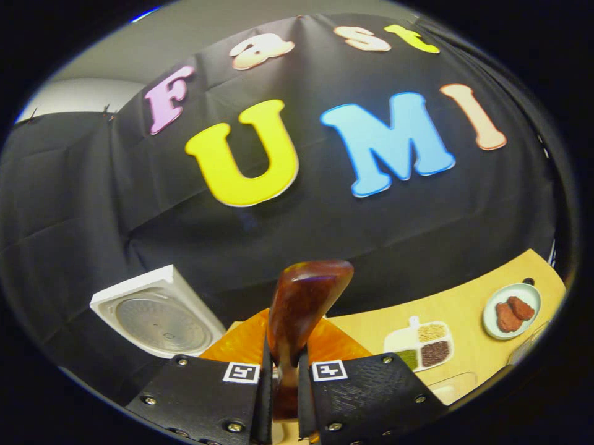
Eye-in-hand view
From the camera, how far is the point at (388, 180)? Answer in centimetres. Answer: roughly 52cm
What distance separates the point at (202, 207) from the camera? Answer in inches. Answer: roughly 23in
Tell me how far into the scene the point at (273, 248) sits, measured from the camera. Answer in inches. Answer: roughly 24in
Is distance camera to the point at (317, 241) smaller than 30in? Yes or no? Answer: yes
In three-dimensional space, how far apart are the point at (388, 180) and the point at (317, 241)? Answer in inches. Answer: roughly 11in
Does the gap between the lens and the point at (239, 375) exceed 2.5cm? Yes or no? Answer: yes
